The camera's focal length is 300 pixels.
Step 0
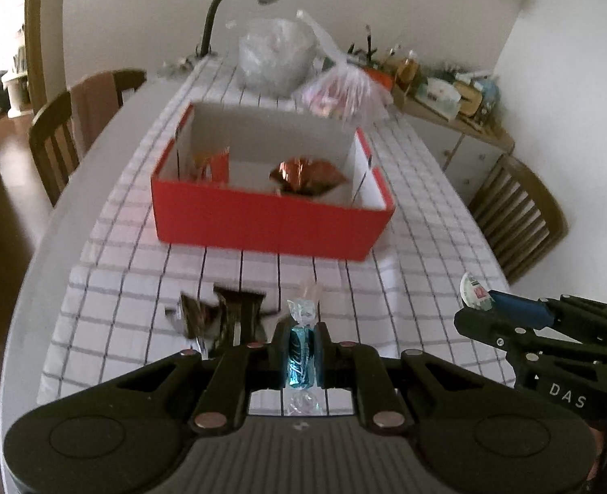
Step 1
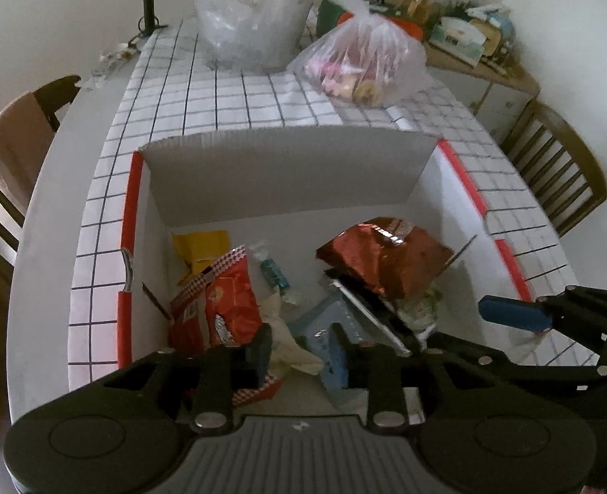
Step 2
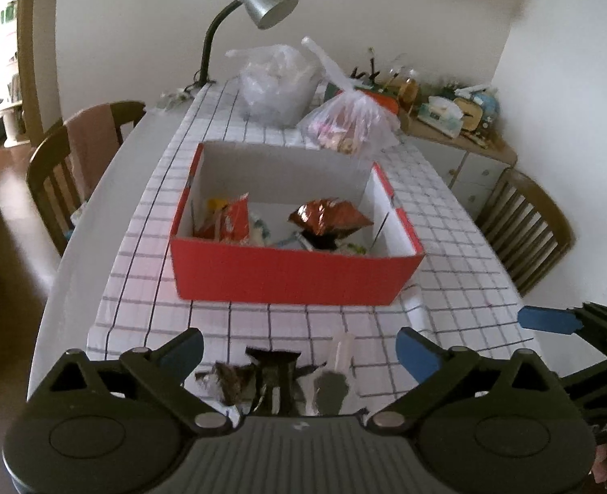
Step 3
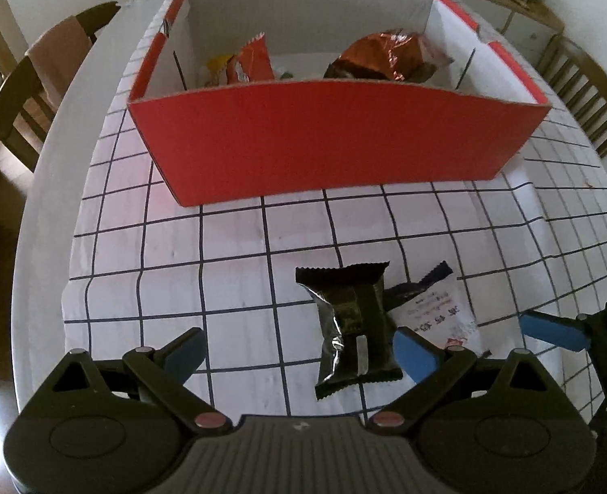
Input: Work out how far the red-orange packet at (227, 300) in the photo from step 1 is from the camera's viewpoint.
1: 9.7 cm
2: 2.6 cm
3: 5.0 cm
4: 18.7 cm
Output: 4
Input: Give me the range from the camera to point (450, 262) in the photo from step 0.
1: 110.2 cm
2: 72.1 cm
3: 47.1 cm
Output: 3
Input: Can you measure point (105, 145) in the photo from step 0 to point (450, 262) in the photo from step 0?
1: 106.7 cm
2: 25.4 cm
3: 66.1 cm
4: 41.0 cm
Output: 3
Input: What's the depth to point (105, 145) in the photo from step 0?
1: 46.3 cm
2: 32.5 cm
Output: 1
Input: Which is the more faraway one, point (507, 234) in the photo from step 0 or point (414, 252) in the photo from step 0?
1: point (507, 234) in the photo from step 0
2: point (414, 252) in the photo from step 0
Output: 1
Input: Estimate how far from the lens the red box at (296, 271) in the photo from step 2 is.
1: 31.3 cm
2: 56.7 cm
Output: 1
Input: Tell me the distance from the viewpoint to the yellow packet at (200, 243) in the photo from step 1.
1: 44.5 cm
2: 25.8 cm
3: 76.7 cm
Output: 2
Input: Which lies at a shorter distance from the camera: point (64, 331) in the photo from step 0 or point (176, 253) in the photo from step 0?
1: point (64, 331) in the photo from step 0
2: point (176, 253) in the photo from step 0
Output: 1
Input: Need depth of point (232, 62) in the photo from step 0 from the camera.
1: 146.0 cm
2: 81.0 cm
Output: 2
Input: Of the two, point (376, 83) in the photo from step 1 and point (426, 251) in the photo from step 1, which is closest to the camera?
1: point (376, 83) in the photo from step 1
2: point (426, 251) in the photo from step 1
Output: 2
